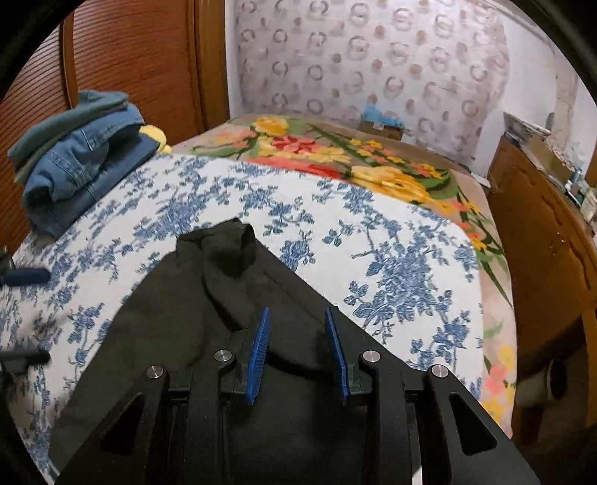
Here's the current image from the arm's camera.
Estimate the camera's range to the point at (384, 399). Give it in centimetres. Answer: 5.4 centimeters
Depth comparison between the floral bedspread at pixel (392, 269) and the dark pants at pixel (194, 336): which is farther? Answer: the floral bedspread
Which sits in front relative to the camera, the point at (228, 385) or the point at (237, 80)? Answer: the point at (228, 385)
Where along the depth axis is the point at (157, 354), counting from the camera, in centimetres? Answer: 11.4 centimeters
